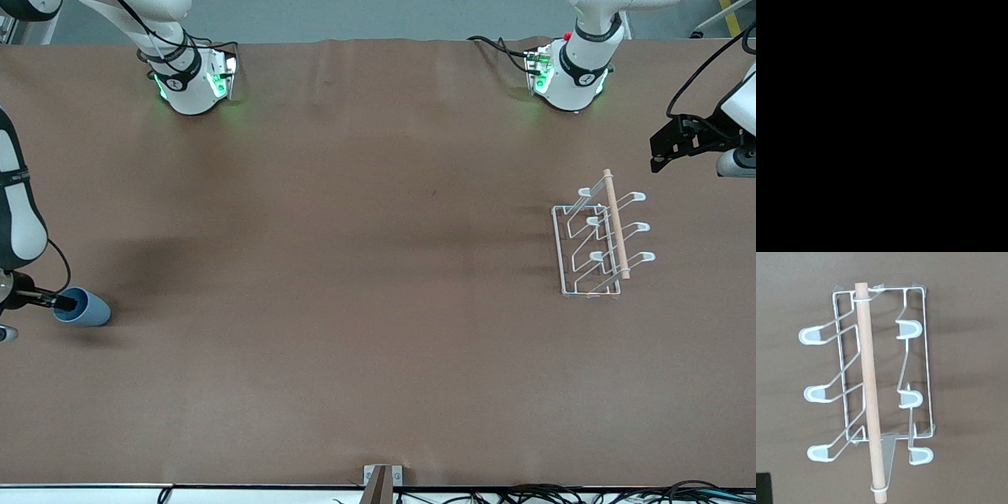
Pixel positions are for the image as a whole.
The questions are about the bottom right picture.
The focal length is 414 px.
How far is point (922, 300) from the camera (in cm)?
60.1
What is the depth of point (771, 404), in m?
0.634
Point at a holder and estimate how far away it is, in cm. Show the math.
Pixel: (874, 393)
Edge pixels: (860, 283), (874, 497)
Size in pixels = √((874 − 860)² + (497 − 283)²) = 214 px
Real size ≈ 24.2 cm
Distance = focal length × real size ÷ size in pixels = 414 × 24.2 ÷ 214 = 46.8 cm
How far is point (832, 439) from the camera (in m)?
0.643
